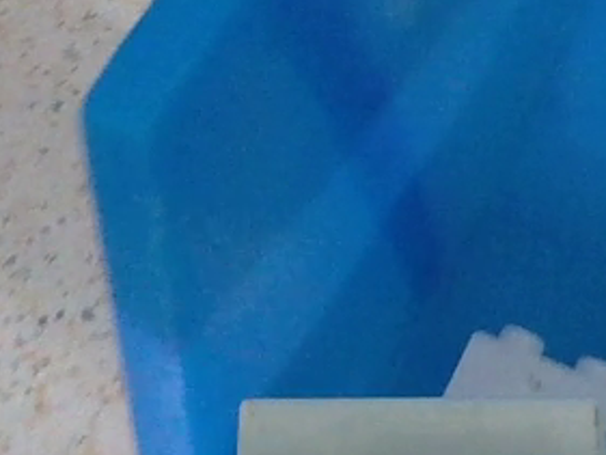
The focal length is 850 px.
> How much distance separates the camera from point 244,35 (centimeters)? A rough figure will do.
Approx. 11 centimeters.
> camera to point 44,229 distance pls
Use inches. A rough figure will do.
Approx. 10 inches.
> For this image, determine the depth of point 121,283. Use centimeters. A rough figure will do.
Approx. 11 centimeters.
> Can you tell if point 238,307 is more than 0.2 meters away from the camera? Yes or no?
No.
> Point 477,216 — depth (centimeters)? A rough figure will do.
Approx. 20 centimeters.
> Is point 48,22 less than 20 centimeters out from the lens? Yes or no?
No.
